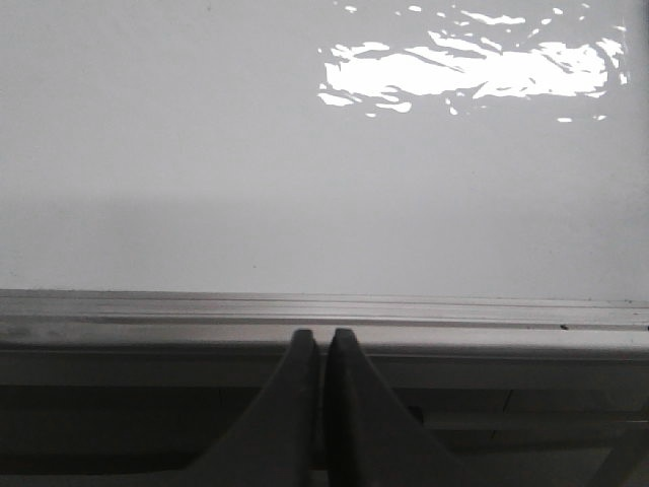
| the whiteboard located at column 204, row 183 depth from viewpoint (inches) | 7 |
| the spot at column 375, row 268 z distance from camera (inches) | 7 |
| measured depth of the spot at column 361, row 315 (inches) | 7 |
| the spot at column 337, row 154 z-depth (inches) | 8 |
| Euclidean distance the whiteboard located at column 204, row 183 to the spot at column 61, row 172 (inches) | 2 |
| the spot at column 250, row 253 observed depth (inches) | 7 |
